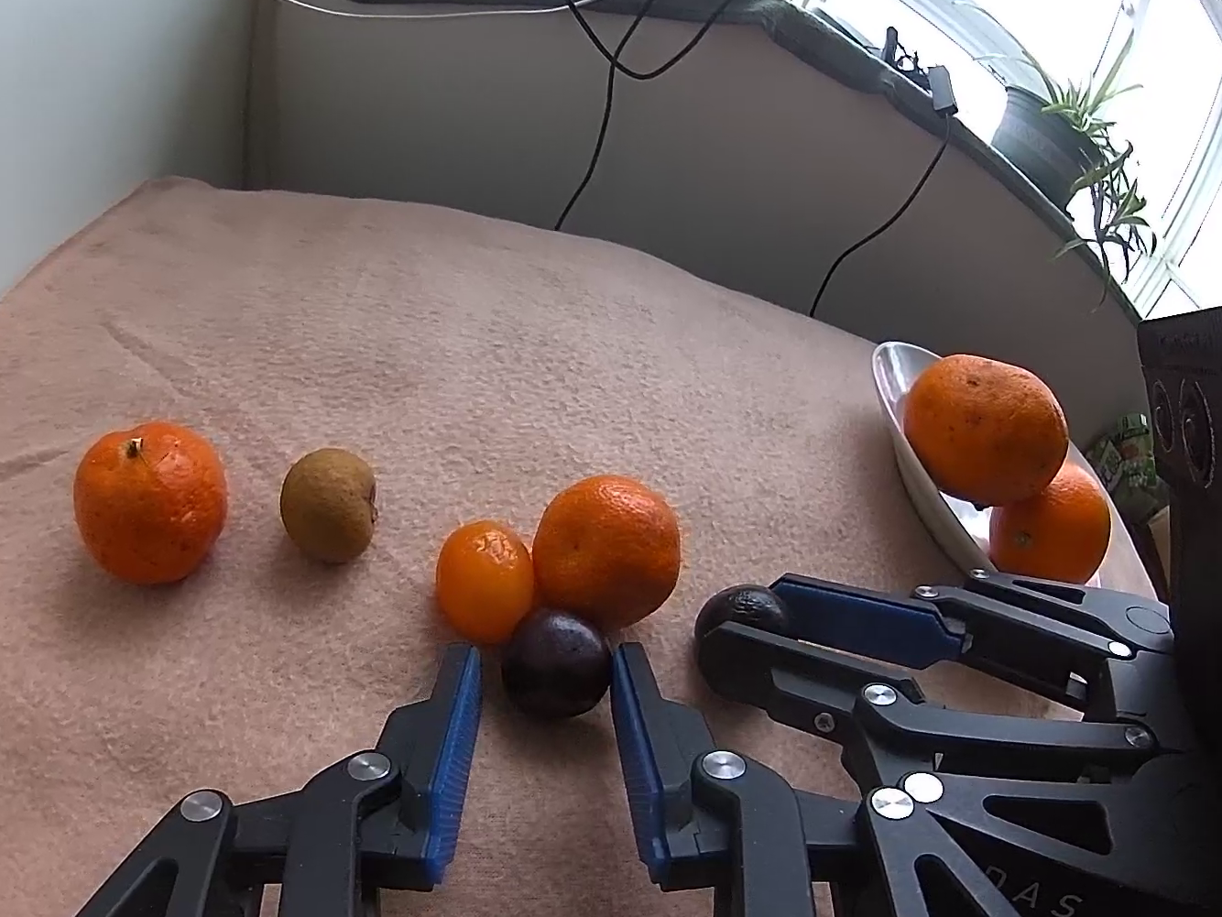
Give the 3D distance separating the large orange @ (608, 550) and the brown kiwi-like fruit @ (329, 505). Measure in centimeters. 6.4 centimetres
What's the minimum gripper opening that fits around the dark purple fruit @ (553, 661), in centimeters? 2.3 centimetres
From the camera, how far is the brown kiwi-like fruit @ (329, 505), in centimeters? 12.1 centimetres
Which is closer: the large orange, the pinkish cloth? The large orange
